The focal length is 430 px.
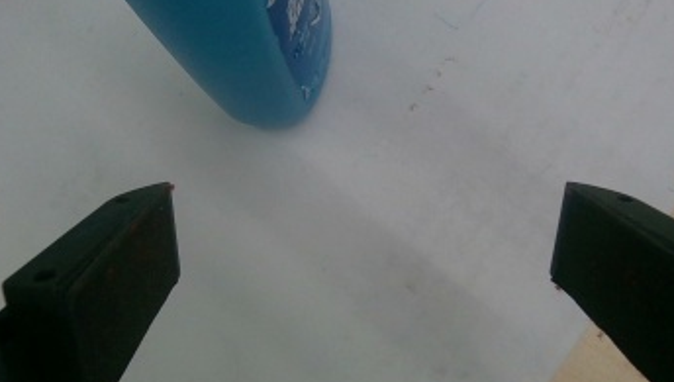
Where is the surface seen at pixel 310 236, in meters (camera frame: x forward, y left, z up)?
(0.217, 0.013, -0.023)

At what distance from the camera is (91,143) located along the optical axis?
0.750 feet

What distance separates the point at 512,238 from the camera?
20.7cm

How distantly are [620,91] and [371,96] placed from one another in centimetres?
12.0

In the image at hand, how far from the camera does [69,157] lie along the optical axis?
23.0cm

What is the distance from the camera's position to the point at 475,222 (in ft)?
0.69

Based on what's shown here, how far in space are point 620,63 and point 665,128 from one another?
0.121ft

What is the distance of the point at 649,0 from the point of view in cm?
20.7

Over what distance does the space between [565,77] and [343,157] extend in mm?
116

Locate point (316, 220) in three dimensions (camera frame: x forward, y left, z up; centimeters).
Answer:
(21.7, 1.0, -1.5)

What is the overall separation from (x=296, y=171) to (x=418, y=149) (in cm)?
6.3

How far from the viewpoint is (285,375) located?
0.21 meters

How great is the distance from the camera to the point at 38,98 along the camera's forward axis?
0.767 feet

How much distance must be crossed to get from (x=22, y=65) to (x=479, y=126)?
0.26 meters

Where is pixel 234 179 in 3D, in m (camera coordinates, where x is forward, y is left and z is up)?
(0.222, 0.054, 0.006)

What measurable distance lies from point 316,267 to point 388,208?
0.05m

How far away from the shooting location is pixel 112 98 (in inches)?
8.99

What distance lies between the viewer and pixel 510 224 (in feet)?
0.68
